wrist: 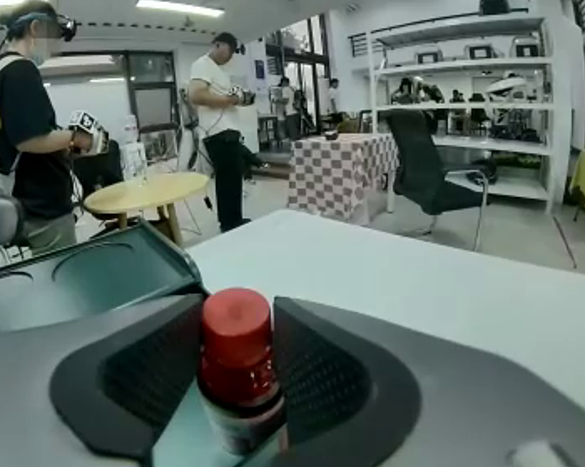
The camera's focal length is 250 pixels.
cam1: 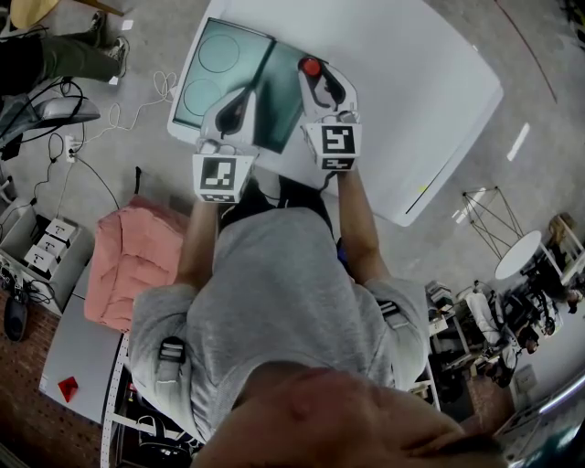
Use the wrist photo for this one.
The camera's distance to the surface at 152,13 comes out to 8.6ft.
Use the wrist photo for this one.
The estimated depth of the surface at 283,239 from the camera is 1.3ft.
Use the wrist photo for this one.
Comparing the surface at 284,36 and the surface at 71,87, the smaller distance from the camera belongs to the surface at 71,87.
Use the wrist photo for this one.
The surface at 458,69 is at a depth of 7.2ft.
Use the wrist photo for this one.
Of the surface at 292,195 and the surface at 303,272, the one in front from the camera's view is the surface at 303,272.
